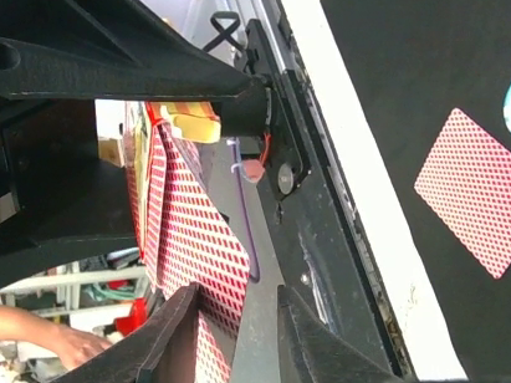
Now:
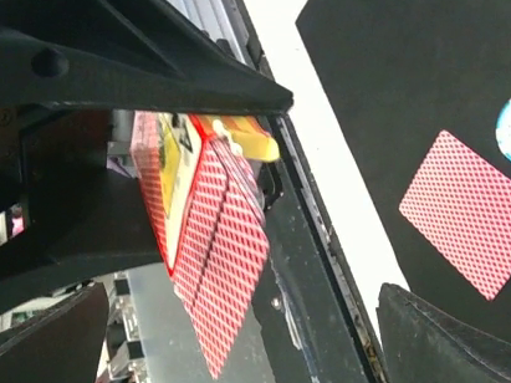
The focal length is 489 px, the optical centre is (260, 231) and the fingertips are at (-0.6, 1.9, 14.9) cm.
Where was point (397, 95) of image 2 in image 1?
[413, 72]
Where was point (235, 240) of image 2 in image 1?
[187, 224]
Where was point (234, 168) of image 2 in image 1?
[181, 151]
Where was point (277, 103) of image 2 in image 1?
[234, 89]
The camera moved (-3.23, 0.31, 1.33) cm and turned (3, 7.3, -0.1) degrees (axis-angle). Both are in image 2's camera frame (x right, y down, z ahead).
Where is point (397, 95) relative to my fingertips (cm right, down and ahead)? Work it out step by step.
Same point in image 1: (413, 72)
Lens distortion: small
With the camera's turn undone = (413, 72) rotated by (-3, -7.3, 0.1) degrees = (345, 104)
Disparity in x = 345 - 397 = -52 px
Pixels from centre = 345 - 260 = 85 px
Depth = (focal length × move right - pixels from centre × move ahead) / disparity = (489 × (-3.23) - 85 × 1.33) / (-52) = (-1579.47 - 113.05) / (-52) = -1692.52 / (-52) = 32.5 cm
Right of the camera = (x - centre x) × depth / focal length = (397 - 260) × 32.5 / 489 = 9.1 cm
Down from the camera = (y - centre y) × depth / focal length = (95 - 231) × 32.5 / 489 = -9.0 cm
Offset = (right, down, depth) - fingertips = (9.1, -9.0, 32.5) - (-0.6, 1.9, 14.9) = (9.7, -10.9, 17.6) cm
Between the fingers? no
